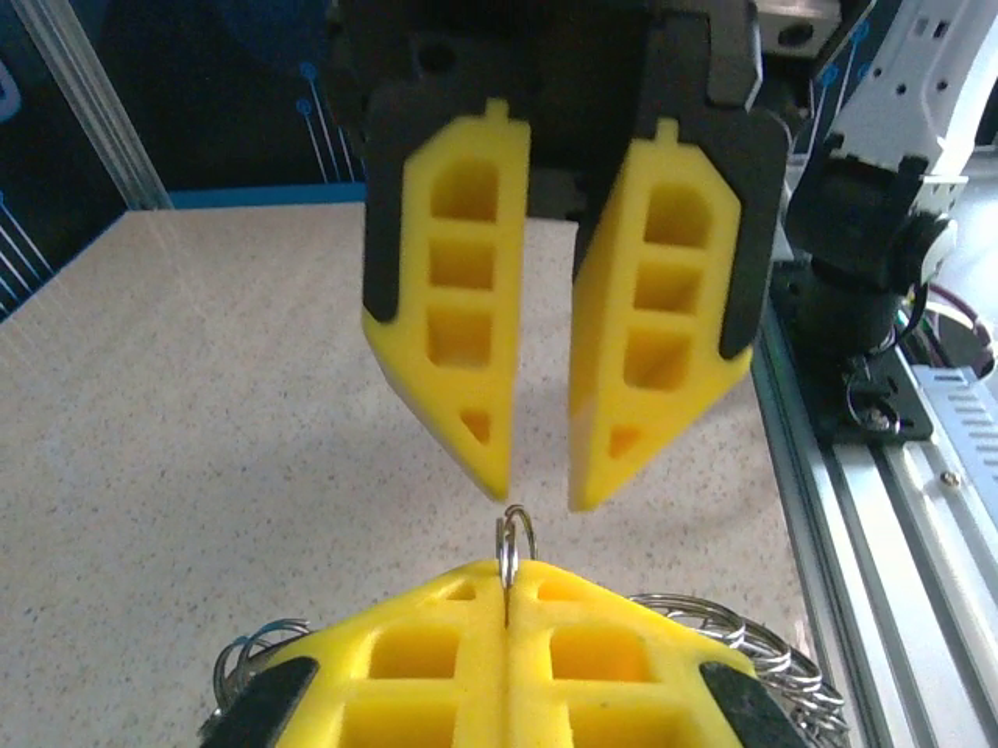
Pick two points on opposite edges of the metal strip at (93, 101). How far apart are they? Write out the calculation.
Physical size ≈ 5.1 cm
Edges: (74, 113), (113, 90)
Apparent size = √((113 - 74)² + (113 - 90)²) = 45 px
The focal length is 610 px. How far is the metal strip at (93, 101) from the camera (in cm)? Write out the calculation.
Depth = focal length · physical size / apparent size = 610 · 5.1 / 45 = 69.1 cm
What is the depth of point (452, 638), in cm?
7.0
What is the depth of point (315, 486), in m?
0.409
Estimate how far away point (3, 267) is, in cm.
62.9
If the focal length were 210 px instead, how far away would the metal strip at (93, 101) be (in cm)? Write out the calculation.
Depth = focal length · physical size / apparent size = 210 · 5.1 / 45 = 23.8 cm
